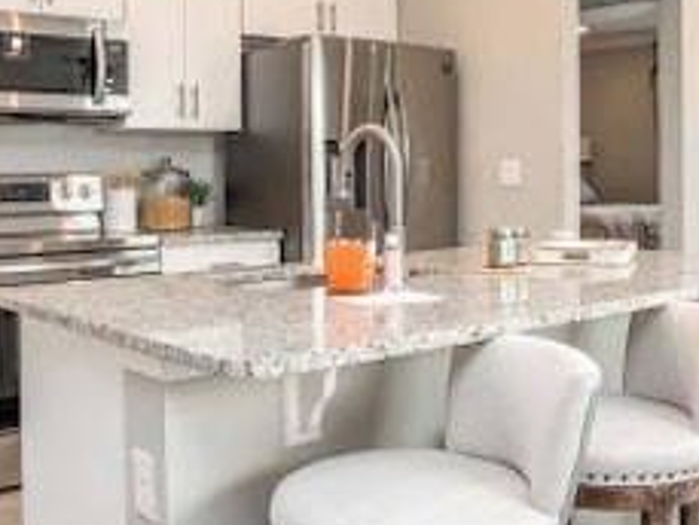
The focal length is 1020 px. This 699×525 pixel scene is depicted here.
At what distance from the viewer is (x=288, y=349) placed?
1.65 meters

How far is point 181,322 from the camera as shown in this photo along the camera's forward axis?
192 centimetres

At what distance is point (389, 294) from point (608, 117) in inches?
331

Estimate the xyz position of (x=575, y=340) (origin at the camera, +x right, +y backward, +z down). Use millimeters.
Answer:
(613, -2776, 207)

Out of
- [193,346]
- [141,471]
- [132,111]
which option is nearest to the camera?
[193,346]

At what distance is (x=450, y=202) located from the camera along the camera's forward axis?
5053mm

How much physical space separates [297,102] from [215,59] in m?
0.50

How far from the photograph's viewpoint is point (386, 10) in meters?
5.25

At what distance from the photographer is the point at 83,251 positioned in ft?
13.0

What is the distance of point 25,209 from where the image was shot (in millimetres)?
4363

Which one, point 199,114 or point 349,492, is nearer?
point 349,492

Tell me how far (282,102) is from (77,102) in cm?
88

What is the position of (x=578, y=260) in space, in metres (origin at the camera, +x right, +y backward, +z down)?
(0.63, -2.82, -0.01)

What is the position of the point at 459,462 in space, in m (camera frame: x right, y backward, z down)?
(0.20, -1.90, 0.36)

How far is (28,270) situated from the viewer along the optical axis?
12.6 ft

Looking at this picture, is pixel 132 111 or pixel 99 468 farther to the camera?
pixel 132 111

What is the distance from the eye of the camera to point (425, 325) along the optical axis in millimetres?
1848

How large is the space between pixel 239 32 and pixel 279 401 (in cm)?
293

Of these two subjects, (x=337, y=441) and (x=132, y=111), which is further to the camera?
(x=132, y=111)

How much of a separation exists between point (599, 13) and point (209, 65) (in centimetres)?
452

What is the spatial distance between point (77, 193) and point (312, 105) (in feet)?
3.61

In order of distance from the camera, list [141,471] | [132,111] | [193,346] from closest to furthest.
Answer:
[193,346] → [141,471] → [132,111]

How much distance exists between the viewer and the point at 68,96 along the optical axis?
4128 millimetres
